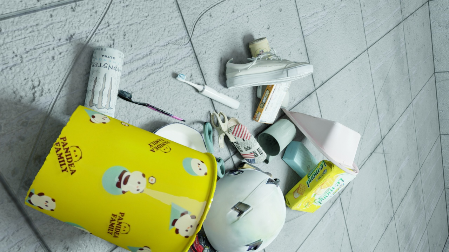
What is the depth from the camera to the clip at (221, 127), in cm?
87.8
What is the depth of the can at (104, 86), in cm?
64.6
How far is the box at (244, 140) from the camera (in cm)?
92.3
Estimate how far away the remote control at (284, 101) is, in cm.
104.6
